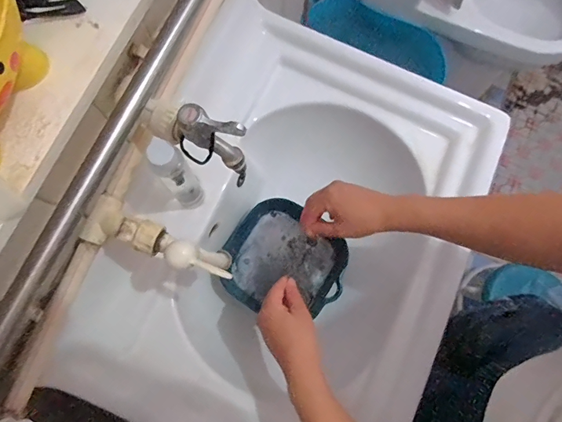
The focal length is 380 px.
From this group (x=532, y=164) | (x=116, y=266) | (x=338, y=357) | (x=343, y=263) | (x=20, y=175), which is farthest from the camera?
(x=532, y=164)

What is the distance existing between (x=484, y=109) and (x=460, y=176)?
0.108 m

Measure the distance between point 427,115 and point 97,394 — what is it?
0.594m

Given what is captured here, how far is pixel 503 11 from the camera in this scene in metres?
1.253

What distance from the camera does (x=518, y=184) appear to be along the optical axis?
1442mm

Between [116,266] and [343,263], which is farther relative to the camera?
[343,263]

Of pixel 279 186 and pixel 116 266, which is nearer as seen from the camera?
pixel 116 266

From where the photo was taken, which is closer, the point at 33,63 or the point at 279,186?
the point at 33,63

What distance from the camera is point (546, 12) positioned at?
122.2 centimetres

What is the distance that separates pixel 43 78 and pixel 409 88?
0.505 meters

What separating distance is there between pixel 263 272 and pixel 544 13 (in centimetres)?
128.8

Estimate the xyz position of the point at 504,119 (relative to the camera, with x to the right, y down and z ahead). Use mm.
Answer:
(338, -139, 576)

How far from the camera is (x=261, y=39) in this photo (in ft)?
1.953

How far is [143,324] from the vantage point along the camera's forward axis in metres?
0.505

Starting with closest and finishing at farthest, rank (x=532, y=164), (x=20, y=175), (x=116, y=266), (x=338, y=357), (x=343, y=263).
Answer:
(x=20, y=175) → (x=116, y=266) → (x=338, y=357) → (x=343, y=263) → (x=532, y=164)

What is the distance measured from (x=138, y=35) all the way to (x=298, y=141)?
29.4cm

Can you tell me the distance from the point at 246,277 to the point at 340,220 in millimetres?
242

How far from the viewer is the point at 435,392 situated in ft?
1.559

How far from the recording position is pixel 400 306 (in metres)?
0.606

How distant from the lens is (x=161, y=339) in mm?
509

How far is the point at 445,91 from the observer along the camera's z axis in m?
0.584

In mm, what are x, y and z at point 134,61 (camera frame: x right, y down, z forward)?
(-159, -162, 412)

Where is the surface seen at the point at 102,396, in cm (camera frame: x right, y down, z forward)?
(-21.6, 22.4, 45.9)
